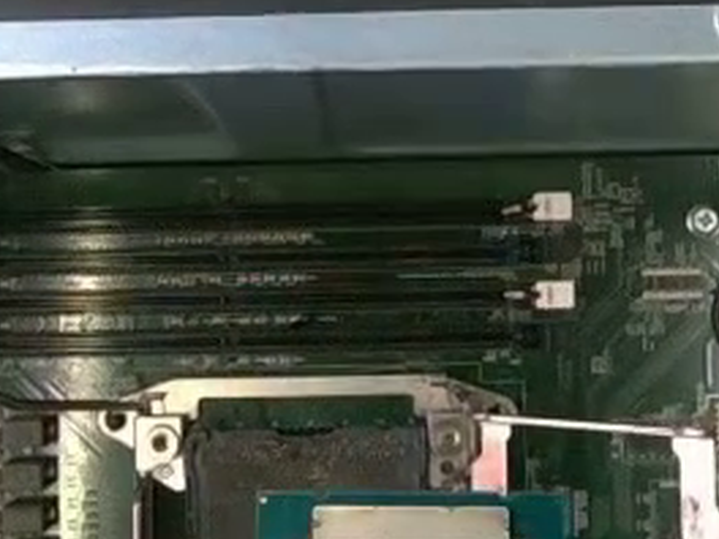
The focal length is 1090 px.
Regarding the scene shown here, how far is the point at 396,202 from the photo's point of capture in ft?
0.88

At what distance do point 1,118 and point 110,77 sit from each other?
0.11m

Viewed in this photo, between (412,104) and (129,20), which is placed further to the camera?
(412,104)

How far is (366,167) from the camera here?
0.27 m

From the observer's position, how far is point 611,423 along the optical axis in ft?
0.88

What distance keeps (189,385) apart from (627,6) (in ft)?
0.57

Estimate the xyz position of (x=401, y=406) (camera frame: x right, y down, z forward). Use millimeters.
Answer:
(10, 33, 266)

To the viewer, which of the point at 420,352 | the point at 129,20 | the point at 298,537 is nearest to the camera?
the point at 129,20

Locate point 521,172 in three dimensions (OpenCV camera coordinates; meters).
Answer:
(0.040, -0.024, 0.267)

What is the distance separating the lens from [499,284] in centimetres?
26.5

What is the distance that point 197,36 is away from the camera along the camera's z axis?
0.395 feet

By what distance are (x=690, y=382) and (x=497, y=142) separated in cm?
7.7

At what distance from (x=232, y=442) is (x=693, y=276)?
12.0 cm

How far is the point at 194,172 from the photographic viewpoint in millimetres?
269

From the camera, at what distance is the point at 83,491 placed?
0.876ft

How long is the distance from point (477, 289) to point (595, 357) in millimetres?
34

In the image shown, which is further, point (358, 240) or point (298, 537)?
point (358, 240)

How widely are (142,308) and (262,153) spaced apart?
0.160 feet

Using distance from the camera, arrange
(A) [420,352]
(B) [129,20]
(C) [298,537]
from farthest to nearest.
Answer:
1. (A) [420,352]
2. (C) [298,537]
3. (B) [129,20]

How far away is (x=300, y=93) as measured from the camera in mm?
188

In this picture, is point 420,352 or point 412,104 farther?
point 420,352

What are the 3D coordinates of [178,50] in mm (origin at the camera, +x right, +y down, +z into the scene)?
(-20, -25, 121)

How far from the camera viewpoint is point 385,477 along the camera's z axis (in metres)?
0.26
